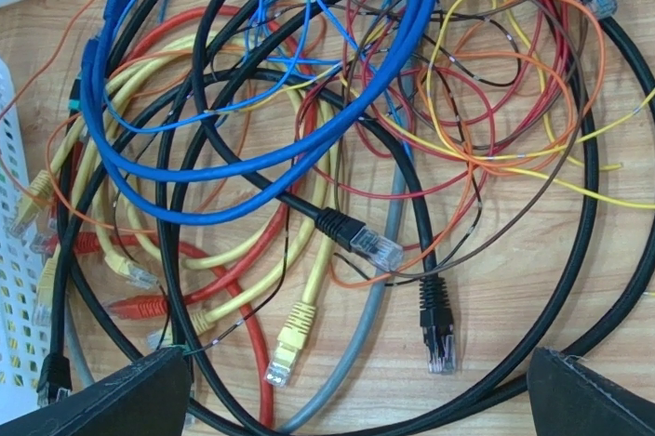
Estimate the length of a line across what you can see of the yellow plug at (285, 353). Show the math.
Physical span ≈ 4.4 cm
Opposite edges: (271, 384), (308, 304)
Span in pixels = √((308 - 271)² + (384 - 304)²) = 88 px
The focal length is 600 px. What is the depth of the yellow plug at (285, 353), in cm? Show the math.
Depth = focal length · physical span / span in pixels = 600 · 4.4 / 88 = 30.0 cm
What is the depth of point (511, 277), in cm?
27.0
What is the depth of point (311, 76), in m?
0.318
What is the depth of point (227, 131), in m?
0.346
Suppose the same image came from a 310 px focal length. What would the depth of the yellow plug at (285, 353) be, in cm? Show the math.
Depth = focal length · physical span / span in pixels = 310 · 4.4 / 88 = 15.5 cm
